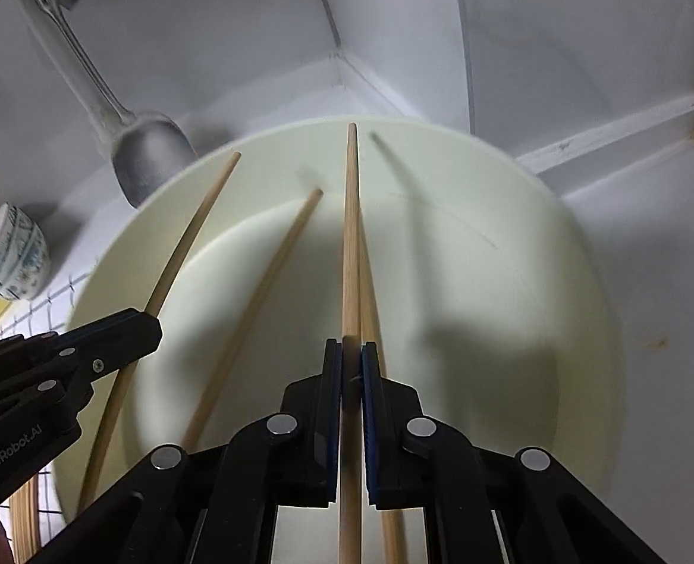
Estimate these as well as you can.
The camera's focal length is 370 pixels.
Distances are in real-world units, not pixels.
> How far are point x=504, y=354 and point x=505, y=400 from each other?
0.9 in.
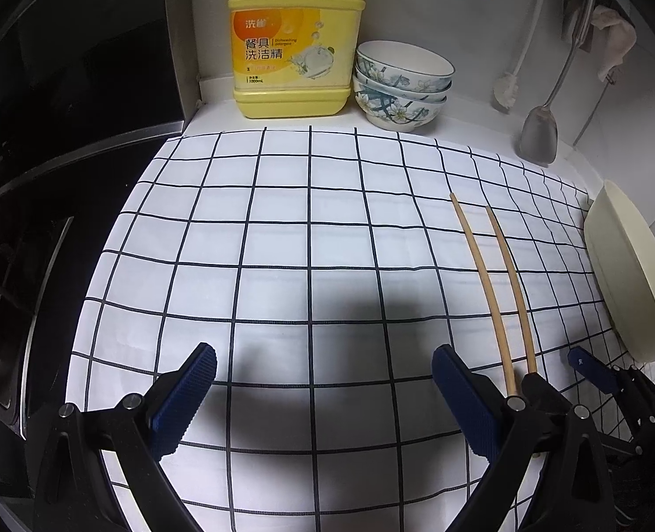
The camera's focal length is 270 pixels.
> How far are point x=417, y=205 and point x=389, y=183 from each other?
1.3 in.
